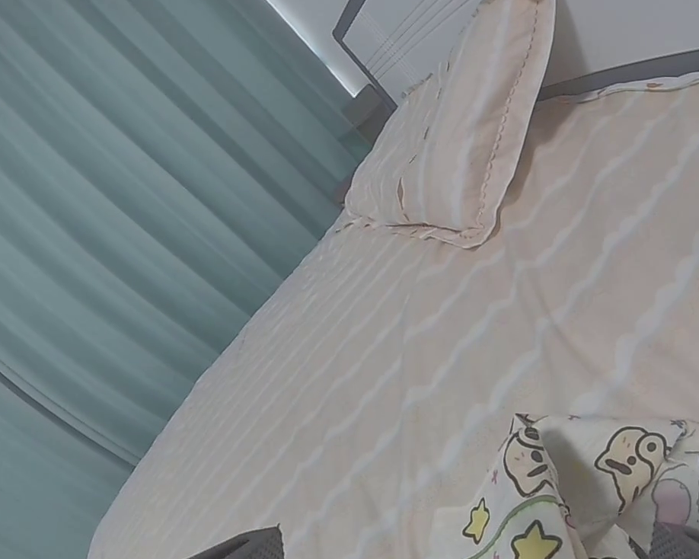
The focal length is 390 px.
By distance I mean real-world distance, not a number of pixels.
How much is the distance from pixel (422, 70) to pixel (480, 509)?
41.6 in

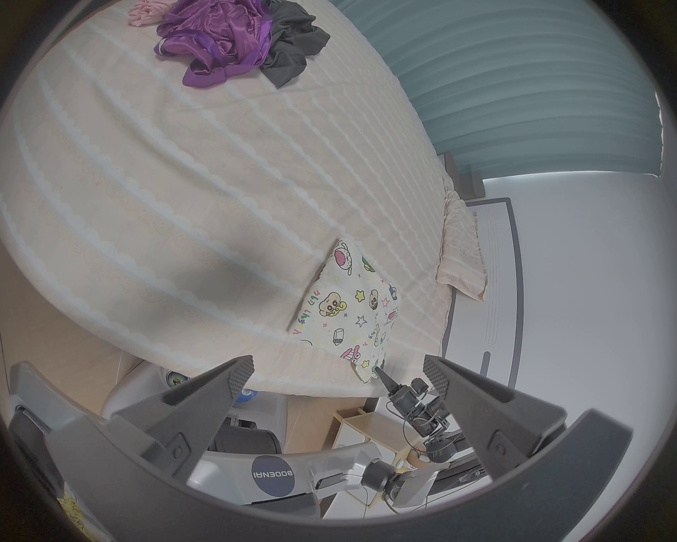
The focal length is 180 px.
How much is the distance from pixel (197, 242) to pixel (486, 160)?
80.1 in

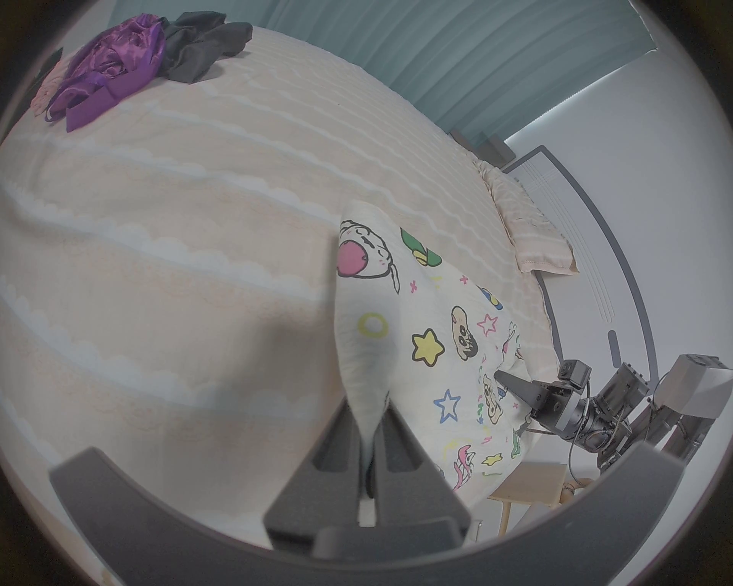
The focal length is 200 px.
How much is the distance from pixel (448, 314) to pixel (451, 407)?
2.6 in

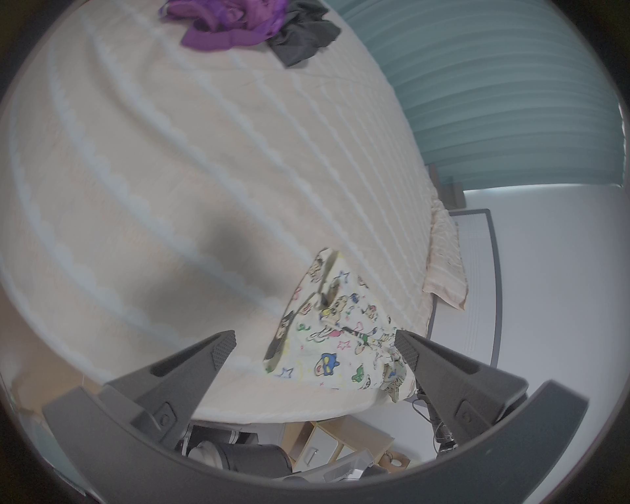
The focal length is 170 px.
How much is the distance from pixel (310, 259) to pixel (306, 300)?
2.2 in

